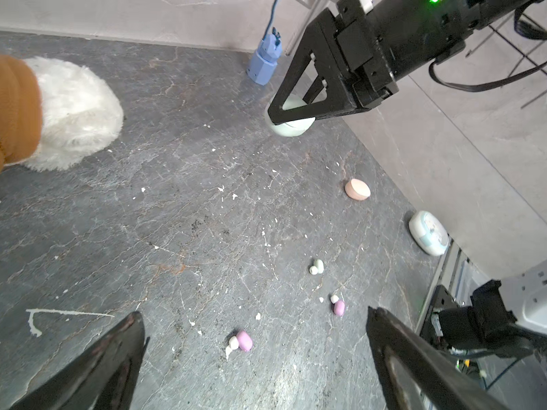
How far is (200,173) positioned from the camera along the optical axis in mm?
357

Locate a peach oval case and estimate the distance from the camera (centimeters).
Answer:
(357, 189), 52.6 centimeters

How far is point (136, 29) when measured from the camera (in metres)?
0.430

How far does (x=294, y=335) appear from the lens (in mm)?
319

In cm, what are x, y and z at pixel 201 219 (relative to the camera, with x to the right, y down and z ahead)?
(-10.4, 1.8, 32.4)

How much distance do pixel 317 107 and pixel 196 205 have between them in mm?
218

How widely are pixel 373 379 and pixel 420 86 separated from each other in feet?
2.107

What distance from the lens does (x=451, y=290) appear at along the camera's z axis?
22.27 inches

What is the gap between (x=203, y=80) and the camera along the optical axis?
0.465 m

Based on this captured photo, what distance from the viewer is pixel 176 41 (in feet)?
1.628

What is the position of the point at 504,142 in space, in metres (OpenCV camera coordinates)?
(0.531, -0.136, 0.557)

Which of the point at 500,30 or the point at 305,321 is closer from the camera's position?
the point at 305,321

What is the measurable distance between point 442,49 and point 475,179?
598 millimetres

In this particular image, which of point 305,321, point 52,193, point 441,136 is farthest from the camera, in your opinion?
point 441,136

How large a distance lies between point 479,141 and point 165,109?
2.348 ft

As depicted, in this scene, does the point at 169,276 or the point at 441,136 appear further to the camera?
the point at 441,136

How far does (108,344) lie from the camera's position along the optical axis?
0.069 metres

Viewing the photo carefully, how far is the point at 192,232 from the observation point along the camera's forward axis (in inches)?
12.13
